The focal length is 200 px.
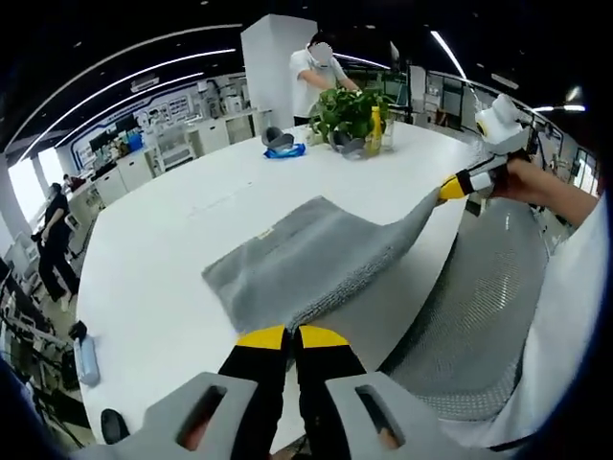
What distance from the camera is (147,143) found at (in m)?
2.184

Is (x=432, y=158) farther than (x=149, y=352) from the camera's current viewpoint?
Yes

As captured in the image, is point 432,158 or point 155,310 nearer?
point 155,310

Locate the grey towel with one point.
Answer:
(306,263)

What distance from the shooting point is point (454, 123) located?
15.623ft

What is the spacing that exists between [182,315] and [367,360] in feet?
1.010

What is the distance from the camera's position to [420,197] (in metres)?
0.518

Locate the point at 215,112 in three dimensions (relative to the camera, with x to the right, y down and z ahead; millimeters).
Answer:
(-1469, -2094, 2860)

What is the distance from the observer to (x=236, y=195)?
23.46 inches

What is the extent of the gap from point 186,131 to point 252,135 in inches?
81.26

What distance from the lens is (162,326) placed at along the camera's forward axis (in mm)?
274

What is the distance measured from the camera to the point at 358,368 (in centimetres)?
6.5

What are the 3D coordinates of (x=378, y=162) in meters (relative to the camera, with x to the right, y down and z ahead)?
(0.313, -0.280, 0.727)

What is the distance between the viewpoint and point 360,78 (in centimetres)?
474.3

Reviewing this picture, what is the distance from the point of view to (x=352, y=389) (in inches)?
2.01

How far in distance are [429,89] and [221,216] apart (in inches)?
323.96

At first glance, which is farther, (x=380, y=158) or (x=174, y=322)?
(x=380, y=158)

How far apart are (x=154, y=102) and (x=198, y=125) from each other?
413.5cm
